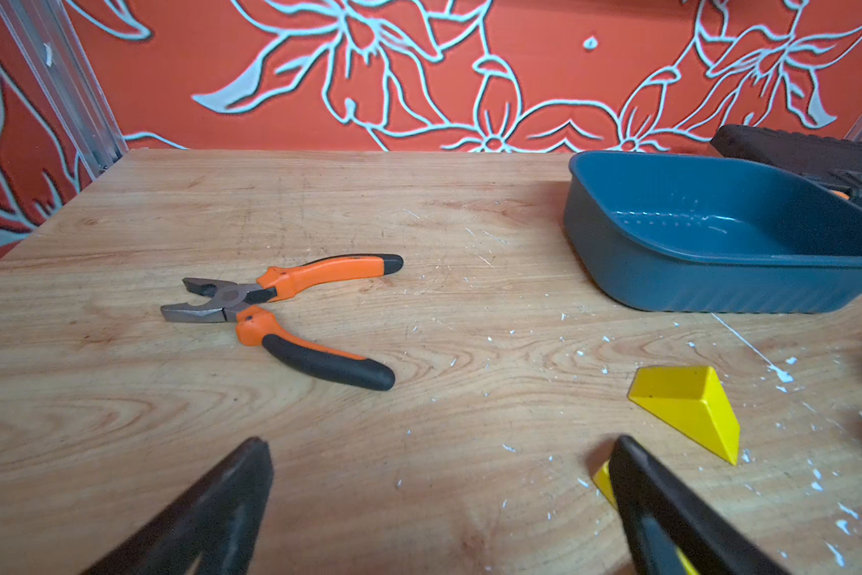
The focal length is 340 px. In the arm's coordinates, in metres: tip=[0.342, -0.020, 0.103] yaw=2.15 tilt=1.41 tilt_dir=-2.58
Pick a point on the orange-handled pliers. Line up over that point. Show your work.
Orange-handled pliers: pixel (338, 367)
Where the gripper would land: (424, 562)
Error right in the picture ≈ -0.053 m
Error up in the picture ≈ 0.079 m
Picture right, in the arm's axes = (cos(yaw), sin(yaw)) = (cos(2.15), sin(2.15)) = (-0.547, 0.837)
Picture up, in the arm's axes = (-sin(yaw), cos(yaw)) = (-0.837, -0.547)
Move = error right · picture right + error up · picture up = -0.053 · (-0.547, 0.837) + 0.079 · (-0.837, -0.547) = (-0.037, -0.088) m
Target = tip + move = (0.342, -0.020) + (-0.037, -0.088) = (0.305, -0.108) m
Length of the move = √((-0.037)² + (-0.088)²) = 0.095 m
Lined up already (within 0.02 m)? 0.095 ≥ 0.02, so no
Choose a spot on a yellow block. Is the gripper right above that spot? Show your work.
Yellow block: pixel (679, 392)
Where the gripper would land: (424, 562)
Error right in the picture ≈ 0.144 m
Error up in the picture ≈ 0.070 m
Picture right, in the arm's axes = (cos(yaw), sin(yaw)) = (cos(2.15), sin(2.15)) = (-0.547, 0.837)
Picture up, in the arm's axes = (-sin(yaw), cos(yaw)) = (-0.837, -0.547)
Move = error right · picture right + error up · picture up = 0.144 · (-0.547, 0.837) + 0.070 · (-0.837, -0.547) = (-0.137, 0.082) m
Target = tip + move = (0.342, -0.020) + (-0.137, 0.082) = (0.205, 0.062) m
Length of the move = √((-0.137)² + 0.082²) = 0.160 m
Lined up (within 0.02 m)? 0.160 ≥ 0.02, so no
